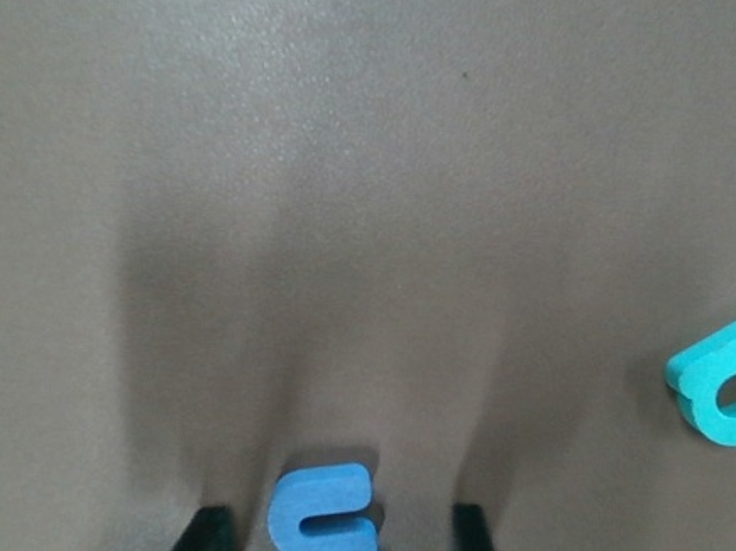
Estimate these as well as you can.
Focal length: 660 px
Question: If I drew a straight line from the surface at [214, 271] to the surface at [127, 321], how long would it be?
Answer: 22 mm.

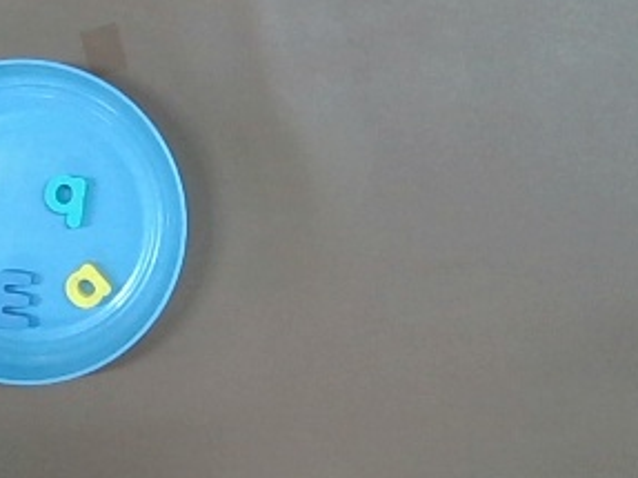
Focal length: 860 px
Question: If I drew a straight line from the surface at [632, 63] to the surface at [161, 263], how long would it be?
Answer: 318 mm.

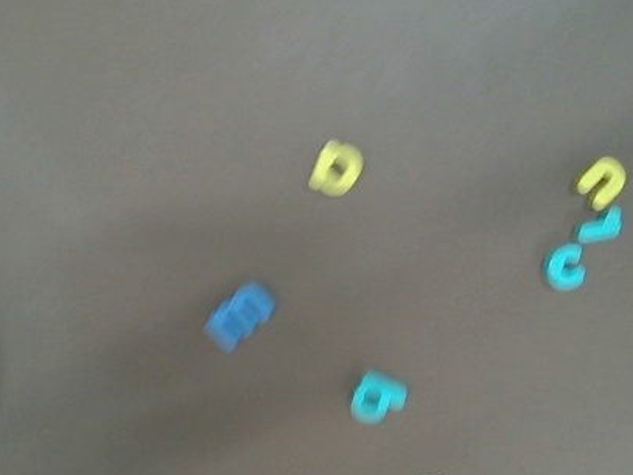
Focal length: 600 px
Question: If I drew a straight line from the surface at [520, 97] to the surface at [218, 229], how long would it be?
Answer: 192 mm.

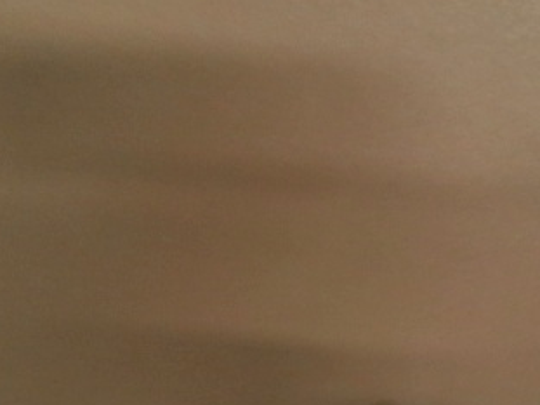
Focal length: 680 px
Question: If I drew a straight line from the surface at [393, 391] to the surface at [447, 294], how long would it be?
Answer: 39 mm.

